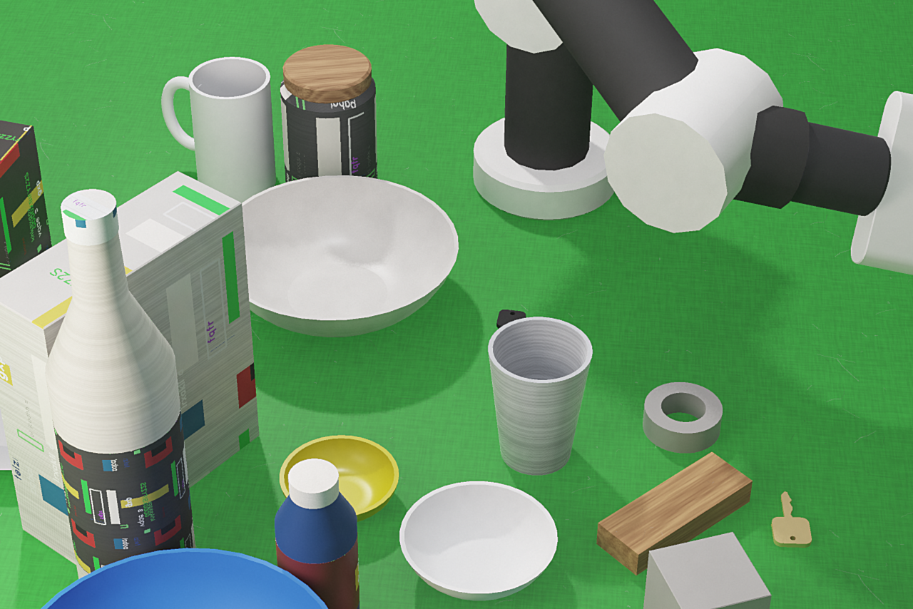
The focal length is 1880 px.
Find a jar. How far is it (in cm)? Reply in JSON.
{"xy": [329, 113], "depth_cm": 149.4}
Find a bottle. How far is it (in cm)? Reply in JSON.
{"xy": [319, 535], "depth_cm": 113.0}
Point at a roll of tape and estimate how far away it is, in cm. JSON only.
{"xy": [679, 431], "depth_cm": 131.7}
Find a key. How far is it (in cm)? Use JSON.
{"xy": [790, 528], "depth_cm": 126.4}
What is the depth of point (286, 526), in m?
1.136
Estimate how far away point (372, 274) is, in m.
1.482
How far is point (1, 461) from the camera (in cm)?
129.3
